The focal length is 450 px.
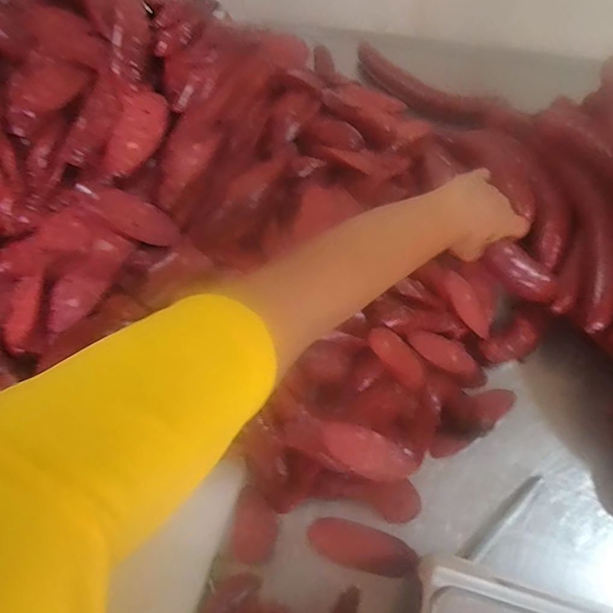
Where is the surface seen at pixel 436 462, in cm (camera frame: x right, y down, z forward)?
(12.7, 15.2, 44.2)

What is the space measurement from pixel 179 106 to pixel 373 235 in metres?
0.23

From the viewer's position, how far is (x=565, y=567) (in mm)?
393

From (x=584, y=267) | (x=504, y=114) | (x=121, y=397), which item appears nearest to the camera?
(x=121, y=397)

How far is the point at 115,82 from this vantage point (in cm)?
41.9

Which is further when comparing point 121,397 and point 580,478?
point 580,478

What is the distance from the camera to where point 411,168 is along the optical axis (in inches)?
22.23

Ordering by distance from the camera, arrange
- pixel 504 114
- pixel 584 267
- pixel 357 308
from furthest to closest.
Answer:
pixel 504 114 > pixel 584 267 > pixel 357 308

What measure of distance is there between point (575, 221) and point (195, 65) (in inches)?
17.01

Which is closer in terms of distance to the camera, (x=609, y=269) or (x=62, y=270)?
(x=62, y=270)

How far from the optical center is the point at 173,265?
0.40m

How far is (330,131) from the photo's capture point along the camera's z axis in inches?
17.56

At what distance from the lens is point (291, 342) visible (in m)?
0.29

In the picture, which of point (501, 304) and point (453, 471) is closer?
point (453, 471)

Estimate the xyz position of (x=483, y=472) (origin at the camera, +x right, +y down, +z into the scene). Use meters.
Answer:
(0.170, 0.160, 0.434)

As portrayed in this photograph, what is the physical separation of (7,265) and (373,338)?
34.2 centimetres

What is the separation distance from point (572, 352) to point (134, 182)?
0.49 metres

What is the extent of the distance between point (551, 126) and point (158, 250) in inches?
19.27

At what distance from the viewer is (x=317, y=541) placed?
407 mm

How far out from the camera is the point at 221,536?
1.313ft

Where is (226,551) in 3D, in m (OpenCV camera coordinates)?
(-0.070, 0.214, 0.397)

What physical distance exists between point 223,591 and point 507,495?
0.27m

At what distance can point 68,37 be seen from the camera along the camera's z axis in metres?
0.41
